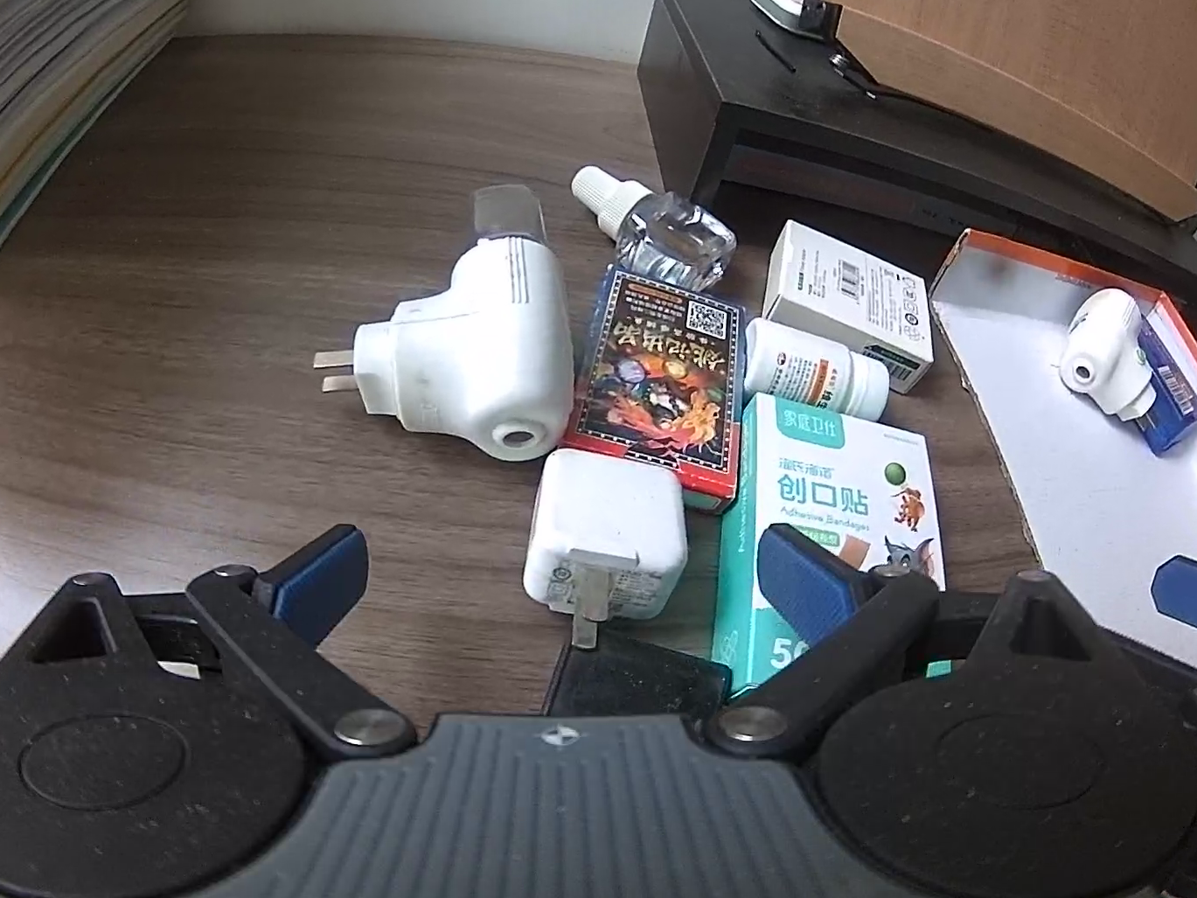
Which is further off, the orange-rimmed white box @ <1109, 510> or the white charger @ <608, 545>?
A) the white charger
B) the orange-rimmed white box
B)
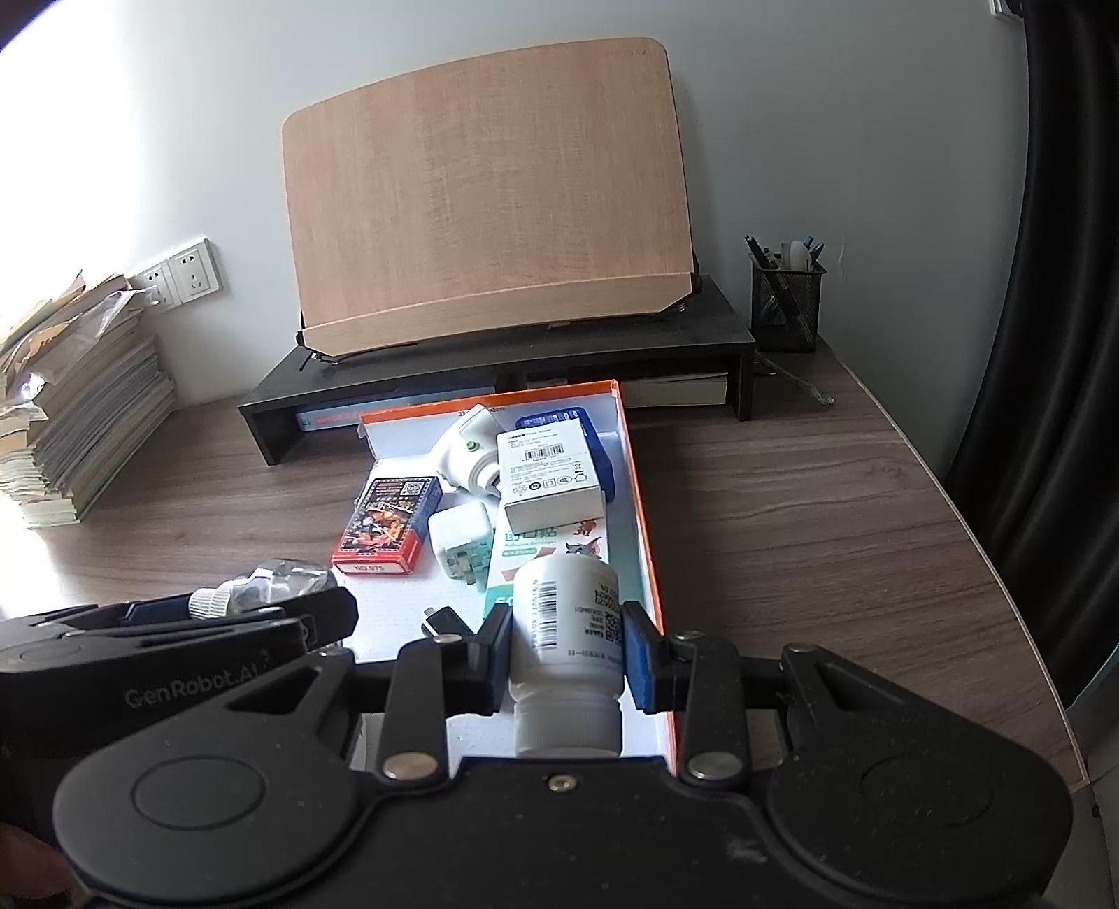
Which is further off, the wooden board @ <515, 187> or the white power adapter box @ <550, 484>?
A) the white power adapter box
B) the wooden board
B)
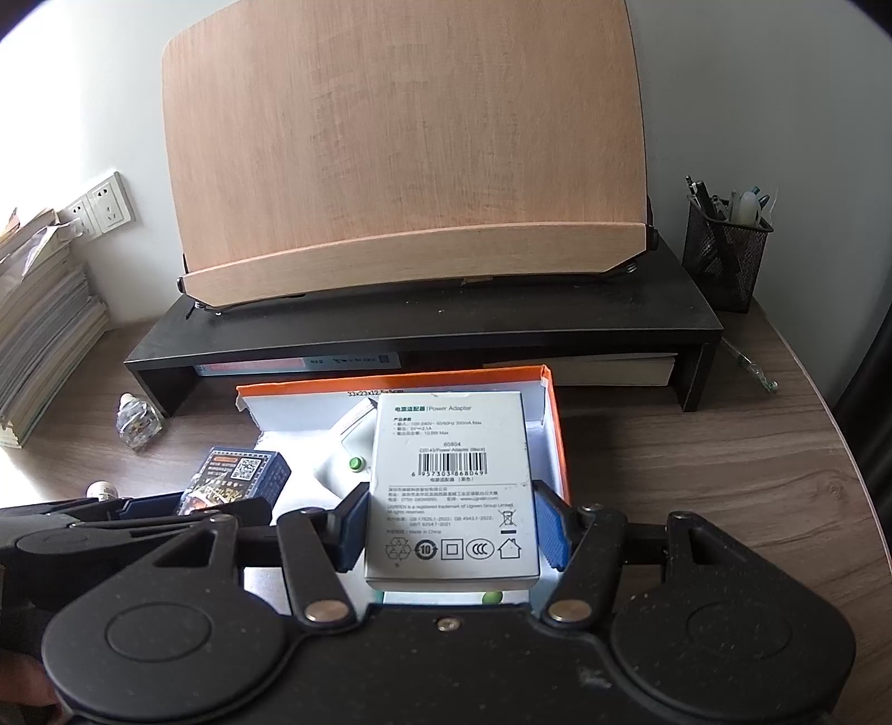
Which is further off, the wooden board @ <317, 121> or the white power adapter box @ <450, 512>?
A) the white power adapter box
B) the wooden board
B)
